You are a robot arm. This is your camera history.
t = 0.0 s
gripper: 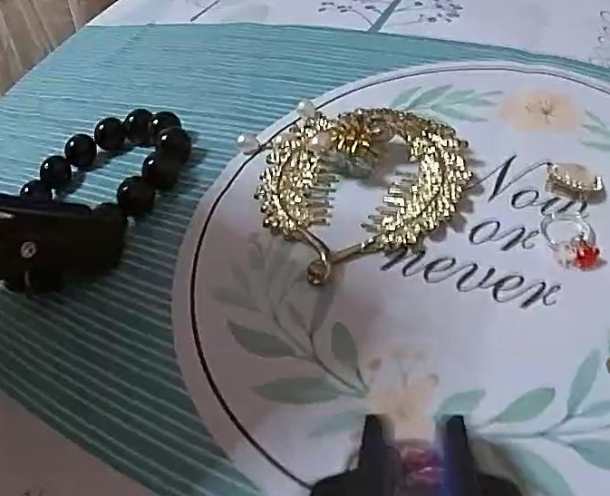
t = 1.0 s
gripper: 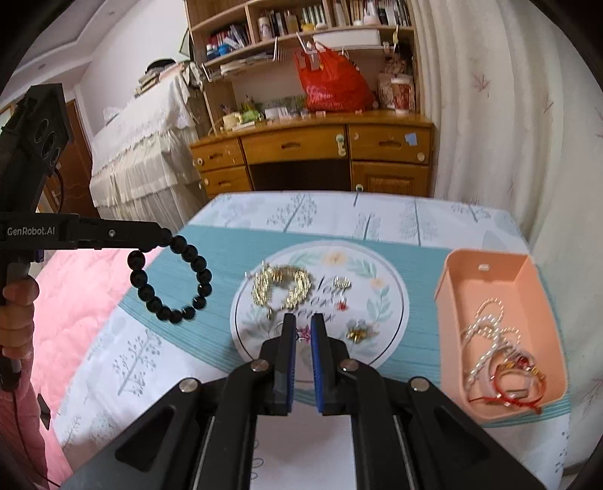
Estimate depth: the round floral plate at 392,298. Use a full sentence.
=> Along the camera's viewing axis, the round floral plate at 392,298 is 9 inches out.
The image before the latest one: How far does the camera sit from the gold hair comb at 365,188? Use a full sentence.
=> The image puts the gold hair comb at 365,188 at a depth of 7 inches.
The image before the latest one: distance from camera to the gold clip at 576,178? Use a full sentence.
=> The estimated depth of the gold clip at 576,178 from the camera is 7 inches.
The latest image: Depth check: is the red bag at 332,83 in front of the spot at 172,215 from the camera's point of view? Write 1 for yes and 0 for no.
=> 1
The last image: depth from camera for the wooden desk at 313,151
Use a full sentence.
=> The camera sees the wooden desk at 313,151 at a depth of 35 inches.
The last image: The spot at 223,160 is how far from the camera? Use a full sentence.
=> The range from the camera to the spot at 223,160 is 41 inches.
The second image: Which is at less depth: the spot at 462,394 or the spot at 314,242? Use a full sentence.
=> For the spot at 462,394 versus the spot at 314,242, closer to the camera is the spot at 462,394.
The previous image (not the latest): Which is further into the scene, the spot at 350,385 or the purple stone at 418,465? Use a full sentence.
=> Checking the spot at 350,385 against the purple stone at 418,465, the farther from the camera turns out to be the spot at 350,385.
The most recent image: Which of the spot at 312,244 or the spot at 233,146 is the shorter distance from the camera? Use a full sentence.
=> In the comparison between the spot at 312,244 and the spot at 233,146, the closer to the camera is the spot at 312,244.
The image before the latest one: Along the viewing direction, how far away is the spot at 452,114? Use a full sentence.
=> Relative to the camera, the spot at 452,114 sits at a depth of 8 inches.
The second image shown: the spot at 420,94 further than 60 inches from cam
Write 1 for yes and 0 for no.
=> 0
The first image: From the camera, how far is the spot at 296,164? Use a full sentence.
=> Looking through the camera, the spot at 296,164 is about 8 inches away.
